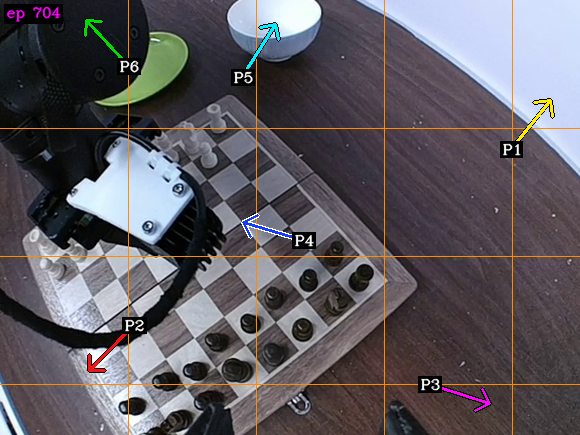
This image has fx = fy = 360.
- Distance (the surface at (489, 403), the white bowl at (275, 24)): 20.4 inches
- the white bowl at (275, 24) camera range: 17.7 inches
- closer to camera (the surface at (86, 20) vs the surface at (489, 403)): the surface at (86, 20)
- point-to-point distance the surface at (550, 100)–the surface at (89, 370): 24.2 inches
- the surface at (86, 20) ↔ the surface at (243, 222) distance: 9.0 inches
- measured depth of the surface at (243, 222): 12.5 inches
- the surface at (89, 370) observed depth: 10.2 inches
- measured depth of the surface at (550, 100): 15.0 inches
